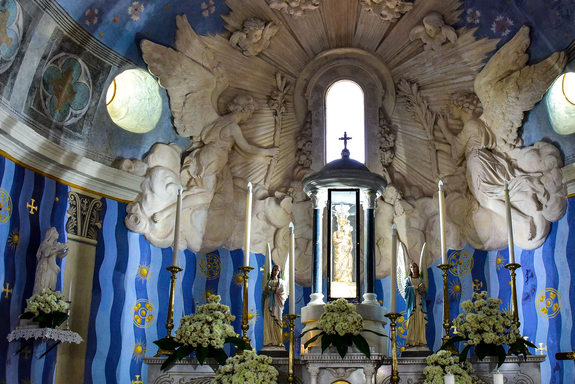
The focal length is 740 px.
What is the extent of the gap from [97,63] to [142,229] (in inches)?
103

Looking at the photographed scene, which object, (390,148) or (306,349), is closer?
(306,349)

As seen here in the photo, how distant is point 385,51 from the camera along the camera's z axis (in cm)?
1264

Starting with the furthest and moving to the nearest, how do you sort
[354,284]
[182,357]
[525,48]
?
[525,48]
[354,284]
[182,357]

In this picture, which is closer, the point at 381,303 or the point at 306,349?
the point at 306,349

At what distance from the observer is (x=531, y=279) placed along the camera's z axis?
35.9 feet

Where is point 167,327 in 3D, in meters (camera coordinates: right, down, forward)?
(-1.22, 1.38, 7.63)

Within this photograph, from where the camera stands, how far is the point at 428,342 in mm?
11313

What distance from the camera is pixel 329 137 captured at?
1271 centimetres

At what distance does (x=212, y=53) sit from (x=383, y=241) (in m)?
4.22

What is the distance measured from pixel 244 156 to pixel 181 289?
8.23 ft

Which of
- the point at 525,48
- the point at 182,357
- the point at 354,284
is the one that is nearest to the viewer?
the point at 182,357

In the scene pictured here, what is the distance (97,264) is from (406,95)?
5765mm

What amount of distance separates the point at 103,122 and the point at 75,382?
389 centimetres

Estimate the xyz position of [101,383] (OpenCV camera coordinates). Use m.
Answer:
(-2.62, 2.71, 10.62)

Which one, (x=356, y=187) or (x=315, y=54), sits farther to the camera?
(x=315, y=54)

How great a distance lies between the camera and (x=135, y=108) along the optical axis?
1232cm

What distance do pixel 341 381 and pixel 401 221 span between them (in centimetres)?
559

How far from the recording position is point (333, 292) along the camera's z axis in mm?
9311

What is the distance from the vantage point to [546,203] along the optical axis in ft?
36.2

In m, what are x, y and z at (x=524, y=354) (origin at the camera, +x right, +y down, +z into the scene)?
(2.35, 1.61, 7.14)

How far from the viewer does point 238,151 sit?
41.0 ft

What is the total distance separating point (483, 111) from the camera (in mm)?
11947
